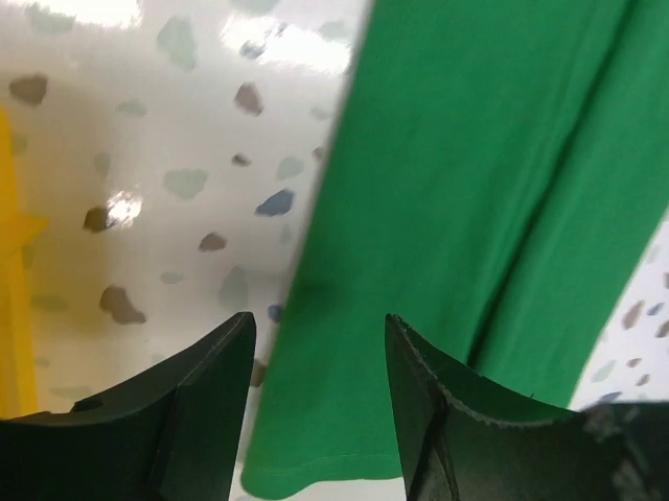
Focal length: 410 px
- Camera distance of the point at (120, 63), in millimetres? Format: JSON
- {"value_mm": 129}
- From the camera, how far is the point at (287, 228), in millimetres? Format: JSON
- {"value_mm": 166}
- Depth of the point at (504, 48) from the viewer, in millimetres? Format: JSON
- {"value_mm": 160}
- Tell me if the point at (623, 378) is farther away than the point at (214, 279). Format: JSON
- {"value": true}
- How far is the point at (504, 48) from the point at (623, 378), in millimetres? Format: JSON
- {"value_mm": 241}
